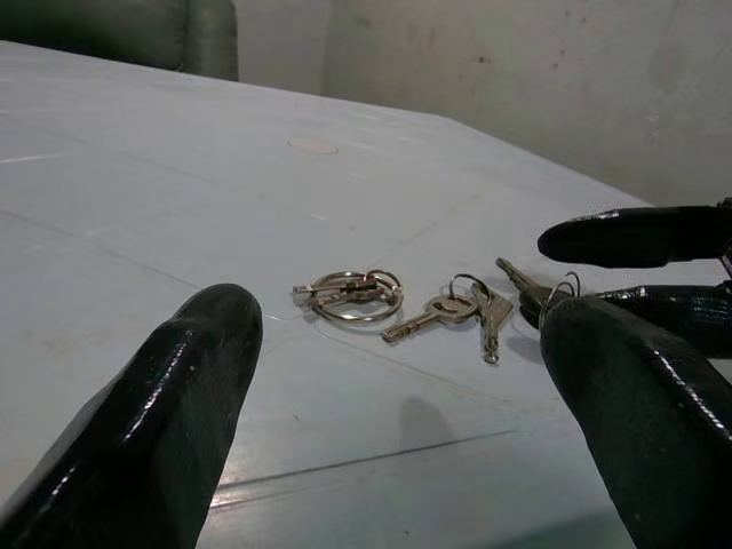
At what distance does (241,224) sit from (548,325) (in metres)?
0.199

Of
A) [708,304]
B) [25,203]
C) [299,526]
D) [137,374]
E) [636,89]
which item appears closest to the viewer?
[137,374]

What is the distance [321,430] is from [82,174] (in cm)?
23.9

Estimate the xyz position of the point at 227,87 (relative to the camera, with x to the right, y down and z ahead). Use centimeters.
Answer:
(-21.7, -26.8, 66.9)

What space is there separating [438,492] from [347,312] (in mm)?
90

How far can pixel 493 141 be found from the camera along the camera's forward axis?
0.789 m

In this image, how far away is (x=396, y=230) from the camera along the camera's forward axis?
11.84 inches

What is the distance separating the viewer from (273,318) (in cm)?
18.6

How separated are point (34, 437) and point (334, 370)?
8.9 centimetres

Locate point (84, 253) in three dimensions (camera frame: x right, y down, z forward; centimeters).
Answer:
(-12.8, -0.8, 20.1)

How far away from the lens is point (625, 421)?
0.243 ft

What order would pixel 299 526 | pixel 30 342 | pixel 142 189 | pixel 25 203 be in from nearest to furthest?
pixel 299 526, pixel 30 342, pixel 25 203, pixel 142 189

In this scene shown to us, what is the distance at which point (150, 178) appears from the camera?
29.6 cm

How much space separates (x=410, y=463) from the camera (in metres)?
0.137

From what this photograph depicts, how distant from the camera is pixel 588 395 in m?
0.085

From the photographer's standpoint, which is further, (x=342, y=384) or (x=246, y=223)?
(x=246, y=223)

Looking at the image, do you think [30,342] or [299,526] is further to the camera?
[30,342]

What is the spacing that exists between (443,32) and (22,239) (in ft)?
3.597

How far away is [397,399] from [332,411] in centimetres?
2.4

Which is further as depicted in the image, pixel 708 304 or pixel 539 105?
pixel 539 105

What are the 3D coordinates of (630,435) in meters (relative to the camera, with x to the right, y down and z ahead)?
(0.040, 0.026, 0.072)

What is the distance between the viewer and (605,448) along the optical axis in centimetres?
8.0

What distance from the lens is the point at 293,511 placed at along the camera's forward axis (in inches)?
4.56
